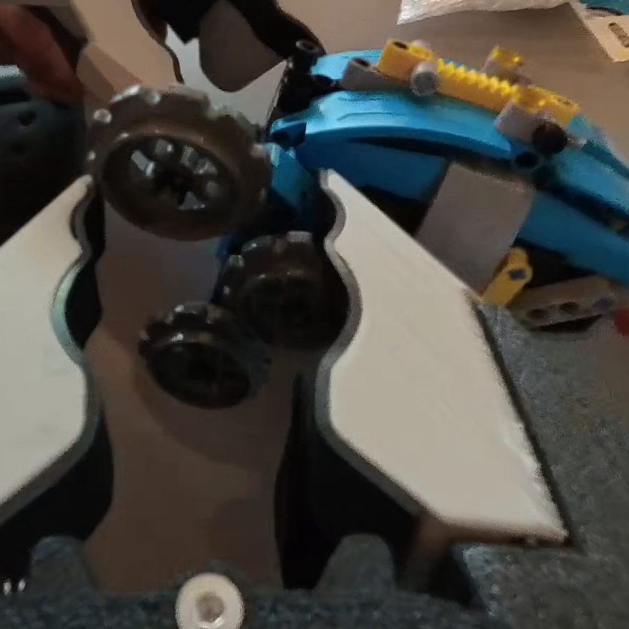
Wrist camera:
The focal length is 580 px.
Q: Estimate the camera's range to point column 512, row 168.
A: Roughly 157mm
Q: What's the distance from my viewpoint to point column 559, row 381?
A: Roughly 87mm
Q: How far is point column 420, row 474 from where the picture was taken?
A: Roughly 73mm
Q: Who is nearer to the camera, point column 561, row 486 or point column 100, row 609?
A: Point column 100, row 609
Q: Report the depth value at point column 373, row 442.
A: Roughly 76mm
